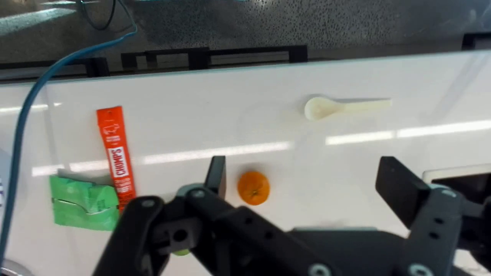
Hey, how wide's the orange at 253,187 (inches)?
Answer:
Around 2.1 inches across.
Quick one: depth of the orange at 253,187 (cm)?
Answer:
43.9 centimeters or so.
